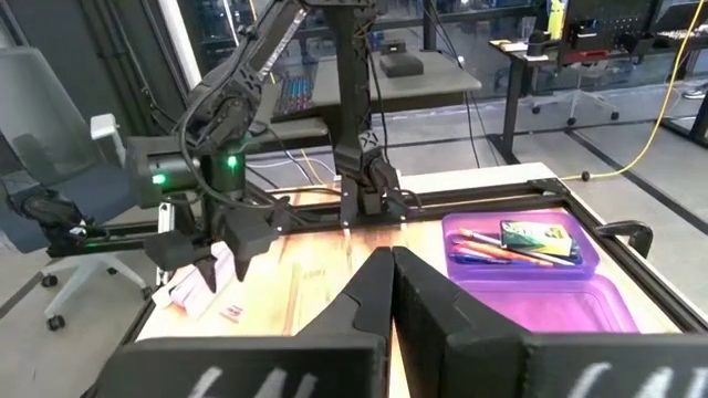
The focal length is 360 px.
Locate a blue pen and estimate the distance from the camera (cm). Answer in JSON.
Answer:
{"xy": [470, 258], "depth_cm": 56.7}

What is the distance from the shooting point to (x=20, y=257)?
2.101 m

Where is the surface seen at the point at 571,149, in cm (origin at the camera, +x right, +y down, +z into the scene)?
(160.8, -37.4, 272.4)

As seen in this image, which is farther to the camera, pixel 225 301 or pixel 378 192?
pixel 378 192

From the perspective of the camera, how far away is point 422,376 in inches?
2.87

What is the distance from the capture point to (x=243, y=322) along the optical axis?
51.7 centimetres

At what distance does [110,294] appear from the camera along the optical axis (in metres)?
1.763

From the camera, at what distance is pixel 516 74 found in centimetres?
247.5

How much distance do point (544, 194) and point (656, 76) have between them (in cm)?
379.0

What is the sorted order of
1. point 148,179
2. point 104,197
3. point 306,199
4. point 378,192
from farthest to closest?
point 104,197
point 306,199
point 378,192
point 148,179

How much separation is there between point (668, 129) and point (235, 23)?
149.43 inches

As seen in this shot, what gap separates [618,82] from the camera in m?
3.395

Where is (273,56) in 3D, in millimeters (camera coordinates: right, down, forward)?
(-104, -170, 427)

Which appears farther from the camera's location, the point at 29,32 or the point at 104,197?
the point at 29,32

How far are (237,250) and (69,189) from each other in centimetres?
173.5

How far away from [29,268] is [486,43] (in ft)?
12.552

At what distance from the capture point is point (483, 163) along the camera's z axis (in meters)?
2.629

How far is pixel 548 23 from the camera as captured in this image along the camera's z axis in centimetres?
240.5
